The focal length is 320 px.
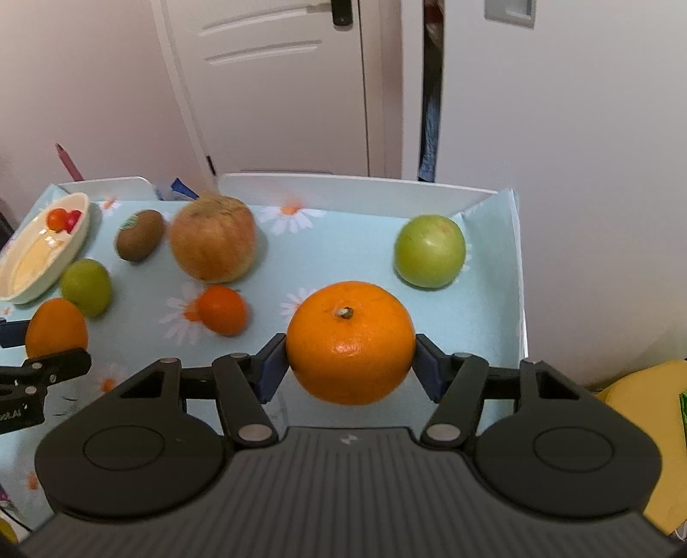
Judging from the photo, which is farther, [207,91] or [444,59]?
[207,91]

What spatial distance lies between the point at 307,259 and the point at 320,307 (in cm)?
14.3

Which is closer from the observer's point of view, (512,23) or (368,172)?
(512,23)

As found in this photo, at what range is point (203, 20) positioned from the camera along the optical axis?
86.5 centimetres

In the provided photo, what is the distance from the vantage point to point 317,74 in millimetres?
996

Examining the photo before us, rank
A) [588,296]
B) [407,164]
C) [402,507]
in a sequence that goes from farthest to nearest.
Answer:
[588,296] → [407,164] → [402,507]

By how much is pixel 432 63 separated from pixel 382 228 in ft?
0.54

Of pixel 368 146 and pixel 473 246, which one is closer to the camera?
pixel 473 246

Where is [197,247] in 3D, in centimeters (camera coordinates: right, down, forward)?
(-10.6, -1.1, 21.0)

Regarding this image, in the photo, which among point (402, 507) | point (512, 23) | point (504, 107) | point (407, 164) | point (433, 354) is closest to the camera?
point (402, 507)

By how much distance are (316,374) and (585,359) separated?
2.336ft

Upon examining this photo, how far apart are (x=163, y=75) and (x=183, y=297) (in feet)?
4.26

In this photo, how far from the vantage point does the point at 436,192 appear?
26.0cm

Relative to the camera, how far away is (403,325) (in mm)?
123

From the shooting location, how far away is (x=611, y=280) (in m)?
0.37

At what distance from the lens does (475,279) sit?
226 mm

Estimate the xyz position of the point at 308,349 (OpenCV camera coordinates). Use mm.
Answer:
(-14, 32, 116)

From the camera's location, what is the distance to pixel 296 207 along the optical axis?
0.998ft

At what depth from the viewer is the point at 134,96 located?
35.88 inches

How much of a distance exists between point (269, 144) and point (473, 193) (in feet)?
3.94

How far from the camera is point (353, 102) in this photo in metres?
1.06

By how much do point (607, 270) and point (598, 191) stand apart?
154mm

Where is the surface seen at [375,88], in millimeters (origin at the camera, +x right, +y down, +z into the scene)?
(98, -611, 1001)
